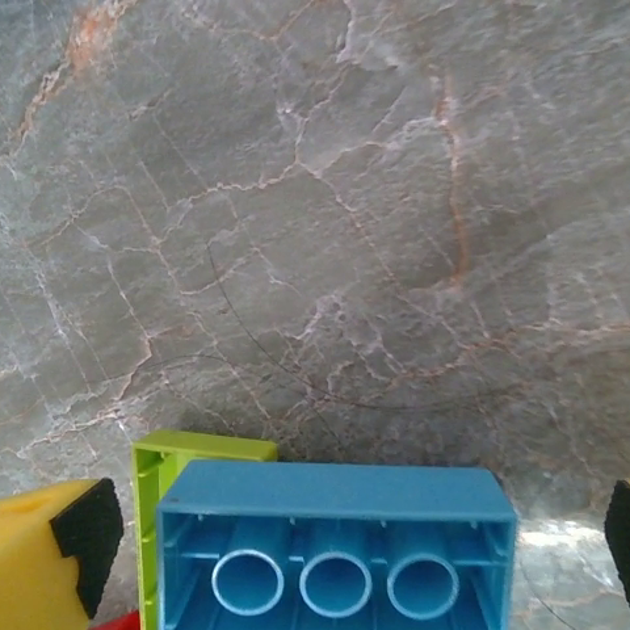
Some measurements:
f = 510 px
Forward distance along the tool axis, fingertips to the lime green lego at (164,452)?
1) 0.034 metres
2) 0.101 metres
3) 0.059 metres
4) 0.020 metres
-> 4) 0.020 metres
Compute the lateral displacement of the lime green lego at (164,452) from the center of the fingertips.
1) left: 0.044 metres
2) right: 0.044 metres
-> 1) left: 0.044 metres
